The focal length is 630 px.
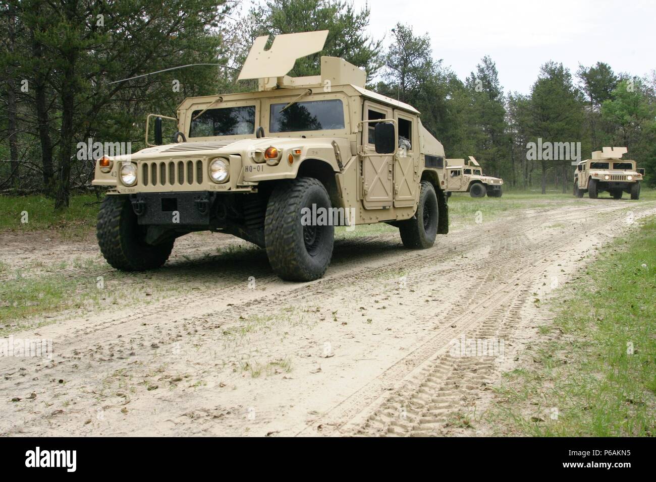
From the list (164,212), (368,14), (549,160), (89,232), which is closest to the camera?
(164,212)

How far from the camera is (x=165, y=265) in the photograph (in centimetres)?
829

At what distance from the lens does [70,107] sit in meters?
13.0

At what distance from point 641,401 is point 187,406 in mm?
2298

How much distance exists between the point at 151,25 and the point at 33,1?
102 inches

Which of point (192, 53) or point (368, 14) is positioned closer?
point (192, 53)

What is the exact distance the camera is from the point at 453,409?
317cm

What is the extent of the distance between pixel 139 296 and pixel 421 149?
18.7ft

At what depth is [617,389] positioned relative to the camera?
3.38 meters

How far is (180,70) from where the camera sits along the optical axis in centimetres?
1452

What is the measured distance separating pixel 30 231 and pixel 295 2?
20.1 meters

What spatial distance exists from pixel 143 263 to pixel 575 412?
5659 mm

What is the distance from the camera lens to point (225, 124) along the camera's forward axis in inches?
329

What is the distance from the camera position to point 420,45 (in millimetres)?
36406

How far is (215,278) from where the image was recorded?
7266 millimetres

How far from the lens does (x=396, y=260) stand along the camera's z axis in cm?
892

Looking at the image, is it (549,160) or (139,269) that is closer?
(139,269)

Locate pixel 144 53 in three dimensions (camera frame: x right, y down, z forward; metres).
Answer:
(-4.03, -4.13, 13.90)

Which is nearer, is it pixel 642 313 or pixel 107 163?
pixel 642 313

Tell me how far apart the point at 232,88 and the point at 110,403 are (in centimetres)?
1989

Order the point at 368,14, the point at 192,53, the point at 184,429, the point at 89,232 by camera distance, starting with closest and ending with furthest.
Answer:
1. the point at 184,429
2. the point at 89,232
3. the point at 192,53
4. the point at 368,14

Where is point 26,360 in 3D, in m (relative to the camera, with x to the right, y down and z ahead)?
(-1.92, 0.76, 4.04)

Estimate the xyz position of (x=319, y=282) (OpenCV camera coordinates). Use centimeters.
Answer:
(-9, 45, 693)
